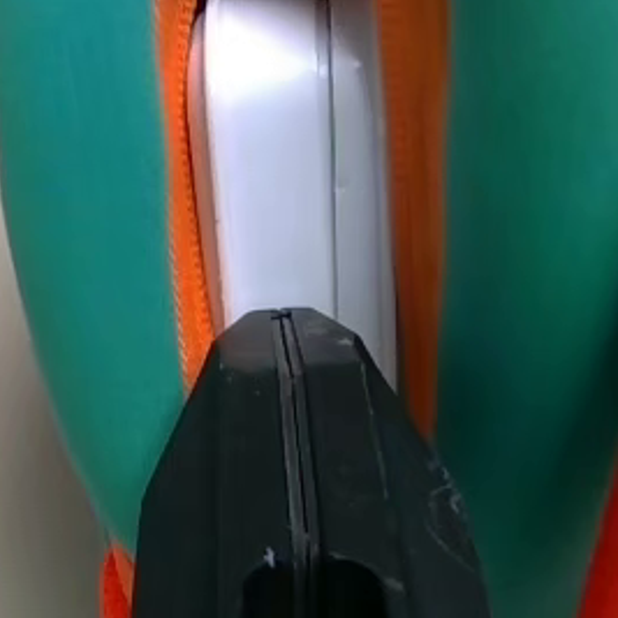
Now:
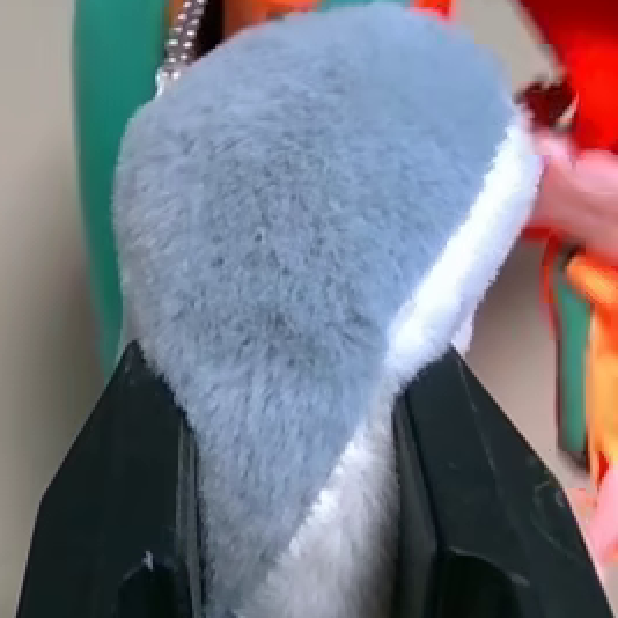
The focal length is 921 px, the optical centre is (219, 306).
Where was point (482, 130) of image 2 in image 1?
moved
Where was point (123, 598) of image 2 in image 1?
on the gripper
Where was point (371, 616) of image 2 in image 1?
moved
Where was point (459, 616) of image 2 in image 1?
on the gripper
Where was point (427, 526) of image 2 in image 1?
on the gripper
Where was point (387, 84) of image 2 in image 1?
out of view
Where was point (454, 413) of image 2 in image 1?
on the gripper
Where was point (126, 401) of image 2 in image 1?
on the gripper
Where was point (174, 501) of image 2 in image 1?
on the gripper
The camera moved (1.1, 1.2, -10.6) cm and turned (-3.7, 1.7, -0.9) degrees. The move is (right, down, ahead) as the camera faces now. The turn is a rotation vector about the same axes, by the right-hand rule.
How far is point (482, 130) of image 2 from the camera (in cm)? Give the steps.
Same point in image 1: it moved, so can't triangulate
Estimated depth ≈ 11.9 cm
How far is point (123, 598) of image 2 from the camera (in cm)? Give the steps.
Same point in image 1: it moves with the camera, so can't triangulate
Estimated depth ≈ 8.1 cm
